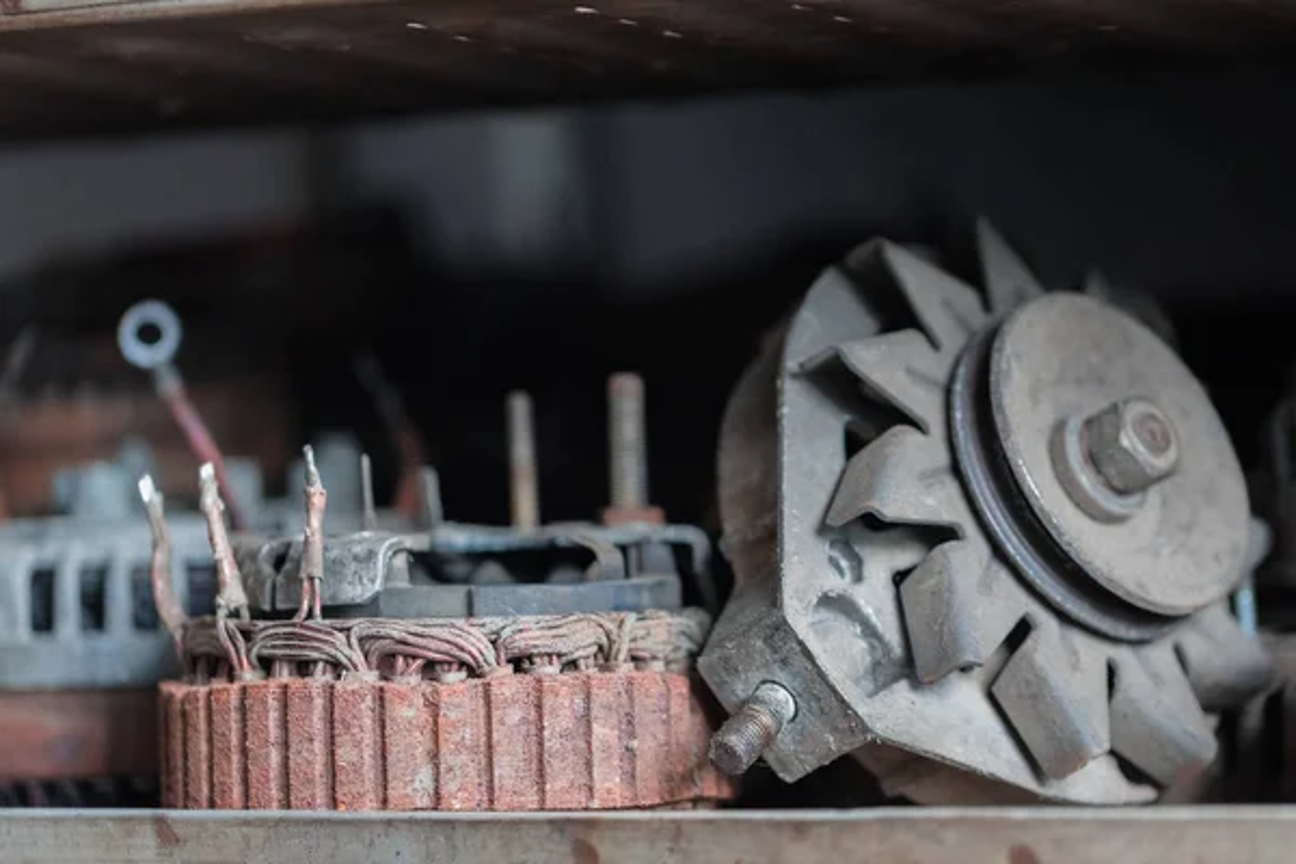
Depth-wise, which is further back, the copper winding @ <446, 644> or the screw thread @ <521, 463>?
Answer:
That would be the screw thread.
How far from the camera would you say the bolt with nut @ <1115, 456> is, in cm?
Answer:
It's about 65.6 cm away.
